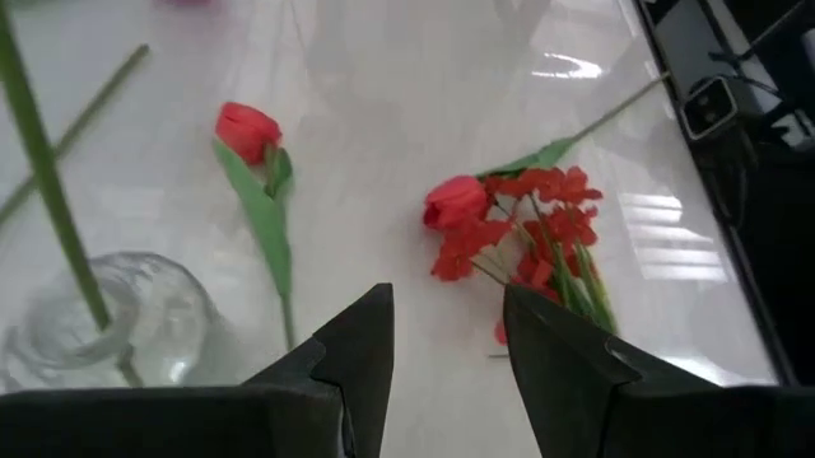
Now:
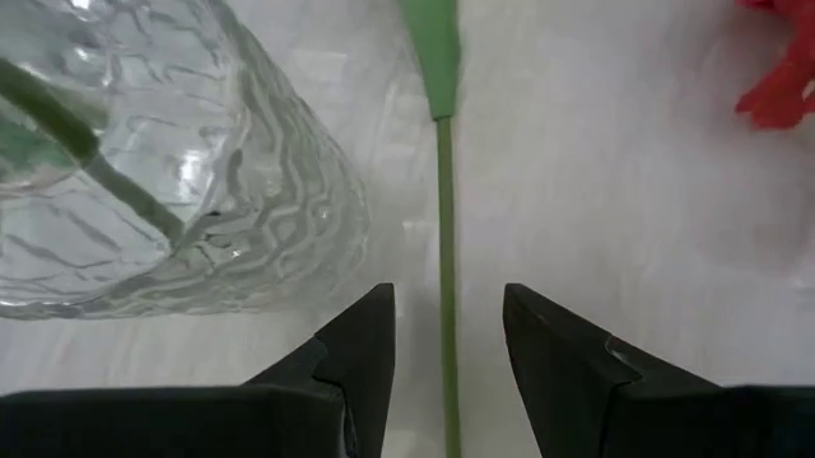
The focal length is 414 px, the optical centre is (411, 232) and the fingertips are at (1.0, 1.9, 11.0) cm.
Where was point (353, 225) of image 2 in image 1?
[226, 347]
